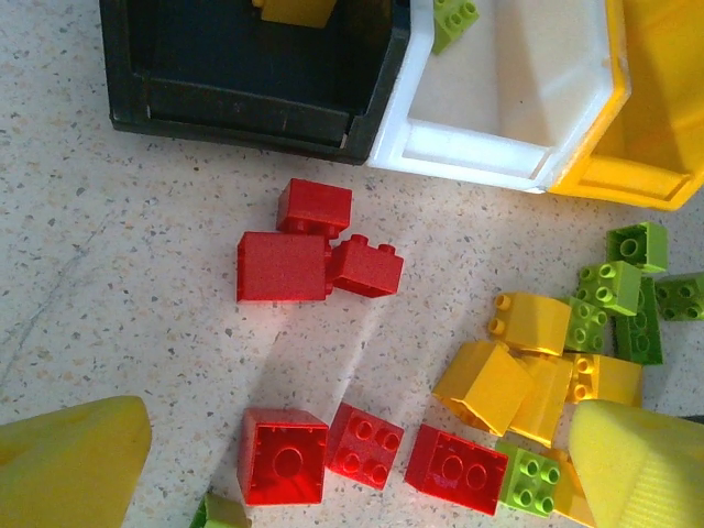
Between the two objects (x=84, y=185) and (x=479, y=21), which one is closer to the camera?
(x=84, y=185)

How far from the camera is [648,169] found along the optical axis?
0.278 m

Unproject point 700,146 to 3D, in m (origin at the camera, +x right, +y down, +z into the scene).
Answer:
(0.235, -0.079, 0.286)

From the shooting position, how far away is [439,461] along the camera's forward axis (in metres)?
0.223

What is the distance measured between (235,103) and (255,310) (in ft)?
0.331

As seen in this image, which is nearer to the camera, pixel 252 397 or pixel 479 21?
pixel 252 397

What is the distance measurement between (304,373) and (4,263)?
146 millimetres

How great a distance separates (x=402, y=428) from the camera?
22.0 cm

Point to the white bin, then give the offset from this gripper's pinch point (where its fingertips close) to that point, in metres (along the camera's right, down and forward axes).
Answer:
[473,154], offset (0.066, -0.095, 0.144)

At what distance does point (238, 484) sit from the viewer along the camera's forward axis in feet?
0.679

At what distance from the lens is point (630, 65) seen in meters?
0.336

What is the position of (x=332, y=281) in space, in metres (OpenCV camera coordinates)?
(-0.009, 0.009, 0.213)

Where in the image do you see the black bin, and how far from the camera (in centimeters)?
(221,99), 18.9 centimeters

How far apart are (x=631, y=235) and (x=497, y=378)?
0.540ft

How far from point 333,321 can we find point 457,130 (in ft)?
0.401

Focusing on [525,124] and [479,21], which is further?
[479,21]

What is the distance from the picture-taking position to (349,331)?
0.780 ft

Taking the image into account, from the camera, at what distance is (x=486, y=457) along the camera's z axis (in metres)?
0.233

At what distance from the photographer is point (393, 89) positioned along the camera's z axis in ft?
0.656
